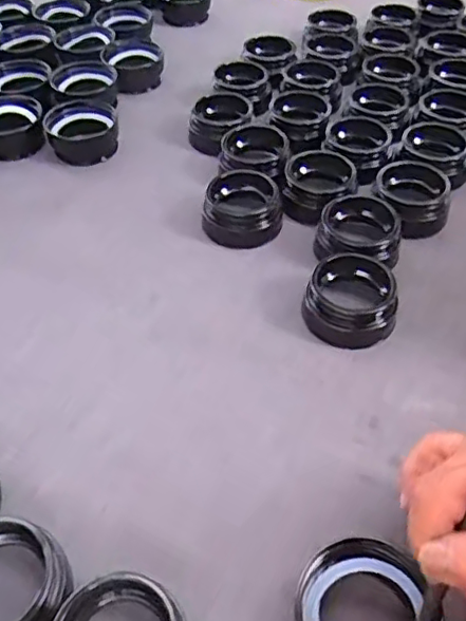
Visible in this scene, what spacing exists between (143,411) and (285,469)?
9.9cm

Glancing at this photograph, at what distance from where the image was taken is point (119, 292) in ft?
1.588

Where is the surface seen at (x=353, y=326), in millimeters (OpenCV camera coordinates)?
(85, 11, 433)

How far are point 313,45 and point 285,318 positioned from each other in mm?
419

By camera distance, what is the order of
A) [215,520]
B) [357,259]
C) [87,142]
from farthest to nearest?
[87,142] > [357,259] > [215,520]

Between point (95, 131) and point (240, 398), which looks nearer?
point (240, 398)

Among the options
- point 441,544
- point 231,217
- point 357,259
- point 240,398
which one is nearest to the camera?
point 441,544

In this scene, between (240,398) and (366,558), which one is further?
(240,398)

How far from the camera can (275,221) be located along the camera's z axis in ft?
1.740

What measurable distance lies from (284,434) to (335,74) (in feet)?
1.494

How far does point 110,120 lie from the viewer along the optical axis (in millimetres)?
607

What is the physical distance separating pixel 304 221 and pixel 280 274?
7.3cm

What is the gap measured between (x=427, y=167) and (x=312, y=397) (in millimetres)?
262

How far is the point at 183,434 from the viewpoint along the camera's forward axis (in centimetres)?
39.3

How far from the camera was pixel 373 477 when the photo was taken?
0.380m

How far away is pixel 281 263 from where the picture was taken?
0.500 meters

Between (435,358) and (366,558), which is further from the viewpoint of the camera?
(435,358)

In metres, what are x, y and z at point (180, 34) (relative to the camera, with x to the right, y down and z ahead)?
(-0.071, -0.371, 0.808)

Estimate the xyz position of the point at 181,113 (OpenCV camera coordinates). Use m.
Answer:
(-0.058, -0.222, 0.682)

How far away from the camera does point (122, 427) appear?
0.398 meters

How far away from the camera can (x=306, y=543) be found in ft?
1.166

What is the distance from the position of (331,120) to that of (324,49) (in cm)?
15.6

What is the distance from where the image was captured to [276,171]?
0.565 m
